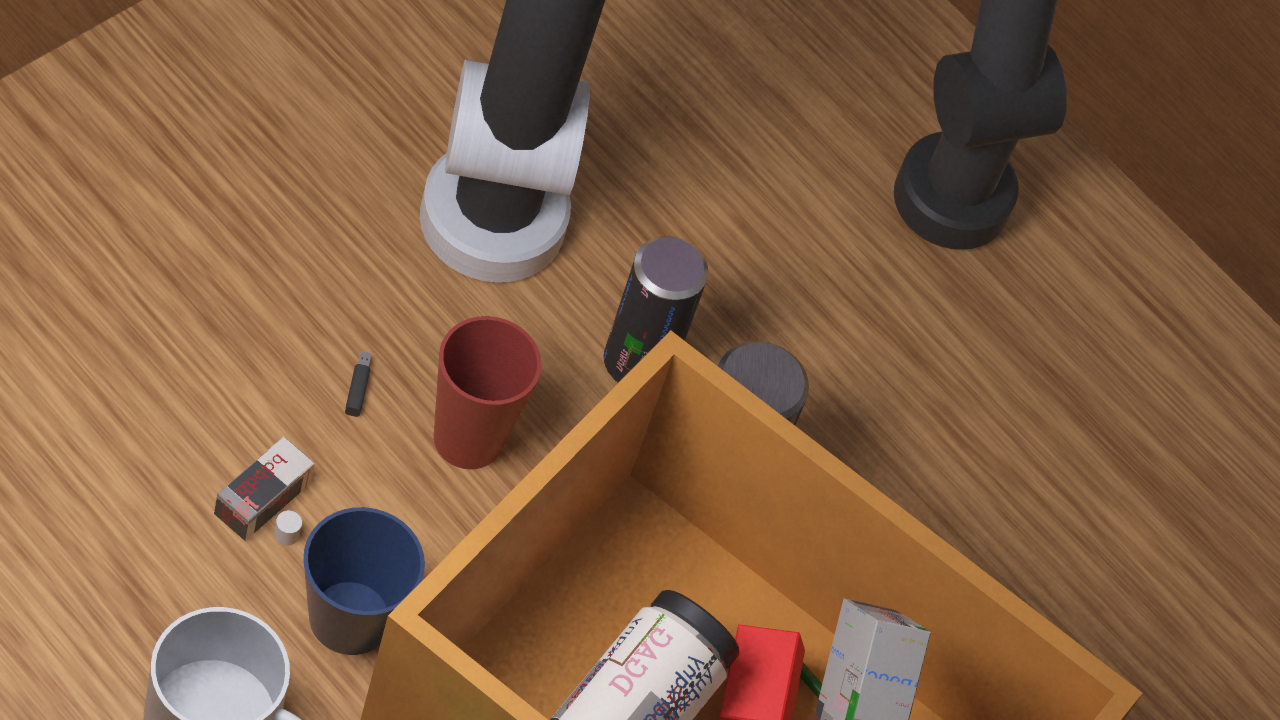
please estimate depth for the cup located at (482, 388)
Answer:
Looks like 2.52 m.
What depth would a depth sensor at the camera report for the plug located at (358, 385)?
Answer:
2.53 m, roughly.
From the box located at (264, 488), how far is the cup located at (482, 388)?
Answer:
About 0.18 m, straight-line.
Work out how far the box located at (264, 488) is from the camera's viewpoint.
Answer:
Depth: 2.45 m.
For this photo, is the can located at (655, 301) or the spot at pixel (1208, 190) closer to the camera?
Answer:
the can located at (655, 301)
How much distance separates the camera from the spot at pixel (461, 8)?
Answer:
Around 2.74 m.
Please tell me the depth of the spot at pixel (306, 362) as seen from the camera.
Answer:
Around 2.55 m.
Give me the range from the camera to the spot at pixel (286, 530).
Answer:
Maybe 2.45 m.
